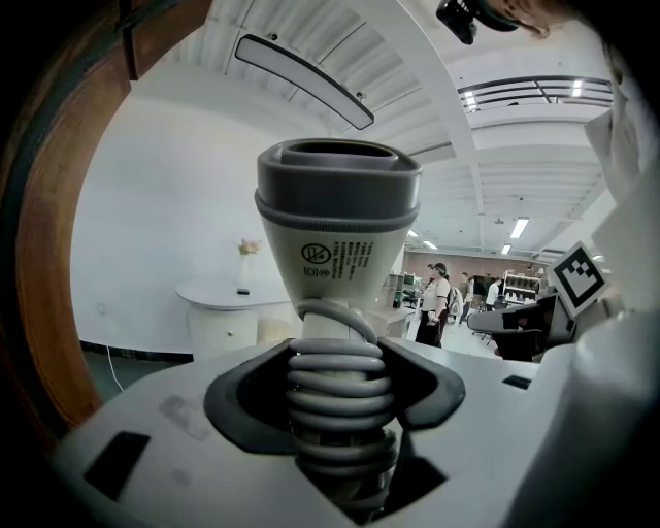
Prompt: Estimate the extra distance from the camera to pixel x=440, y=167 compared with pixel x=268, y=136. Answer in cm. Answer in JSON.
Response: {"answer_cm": 68.2}

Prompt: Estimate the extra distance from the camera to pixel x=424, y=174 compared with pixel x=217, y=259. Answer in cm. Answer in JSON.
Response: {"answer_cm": 105.9}

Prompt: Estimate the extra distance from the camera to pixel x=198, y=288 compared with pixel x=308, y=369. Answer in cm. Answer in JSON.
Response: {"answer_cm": 57.1}

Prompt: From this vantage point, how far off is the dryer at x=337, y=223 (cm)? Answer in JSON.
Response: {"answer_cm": 6.3}

